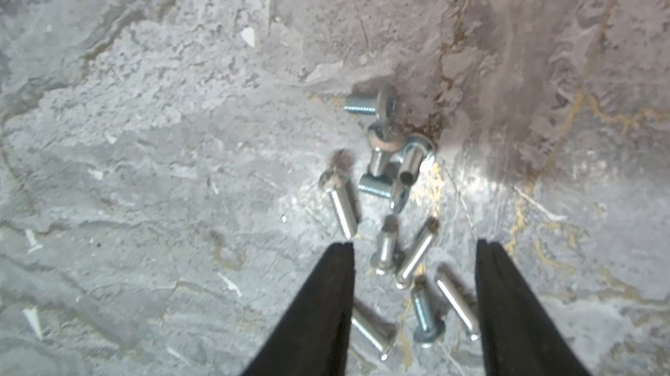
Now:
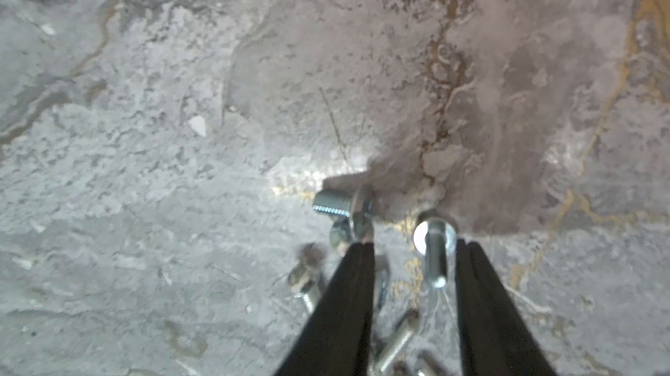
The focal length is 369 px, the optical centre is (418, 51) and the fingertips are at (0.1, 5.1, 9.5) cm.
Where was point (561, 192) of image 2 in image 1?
[571, 92]
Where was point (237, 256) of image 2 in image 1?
[275, 163]
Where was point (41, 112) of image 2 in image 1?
[121, 29]
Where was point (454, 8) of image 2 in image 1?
out of view
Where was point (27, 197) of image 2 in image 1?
[104, 110]
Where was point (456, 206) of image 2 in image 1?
[472, 108]
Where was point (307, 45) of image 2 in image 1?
out of view
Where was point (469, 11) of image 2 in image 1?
out of view
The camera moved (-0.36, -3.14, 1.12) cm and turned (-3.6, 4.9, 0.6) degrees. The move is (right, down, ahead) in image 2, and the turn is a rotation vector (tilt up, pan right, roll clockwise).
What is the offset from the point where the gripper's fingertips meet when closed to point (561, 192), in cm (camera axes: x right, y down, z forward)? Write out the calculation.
In image 1: (571, 92)
Lens distortion: small
Corrected for the turn = (571, 92) rotated by (3.6, -4.9, -0.6) degrees = (535, 66)
Shift in y = 66 - 192 = -126 px
Pixels from centre = 66 - 51 = 15 px
Depth = (focal length · move down - pixels from centre · move ahead) / shift = (369 · (-3.14) - 15 · 1.12) / (-126) = (-1158.66 - 16.8) / (-126) = -1175.46 / (-126) = 9.3 cm
Right of the camera ≈ 3.7 cm
Down from the camera ≈ 3.4 cm
From the fingertips = (right, down, depth) - fingertips = (3.7, 3.4, 9.3) - (0.1, 5.1, 9.5) = (3.6, -1.7, -0.2) cm
If I closed now, would that point be between the fingertips? maybe
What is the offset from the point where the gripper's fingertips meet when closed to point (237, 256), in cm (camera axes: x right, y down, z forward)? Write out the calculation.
In image 1: (275, 163)
Lens distortion: small
Corrected for the turn = (275, 163) rotated by (3.6, -4.9, -0.6) degrees = (241, 143)
Shift in y = 143 - 256 = -113 px
Pixels from centre = 143 - 51 = 92 px
Depth = (focal length · move down - pixels from centre · move ahead) / shift = (369 · (-3.14) - 92 · 1.12) / (-113) = (-1158.66 - 103.04) / (-113) = -1261.7 / (-113) = 11.2 cm
Right of the camera ≈ -5.5 cm
Down from the camera ≈ 5.8 cm
From the fingertips = (right, down, depth) - fingertips = (-5.5, 5.8, 11.2) - (0.1, 5.1, 9.5) = (-5.6, 0.7, 1.7) cm
If I closed now, would that point be between the fingertips? no
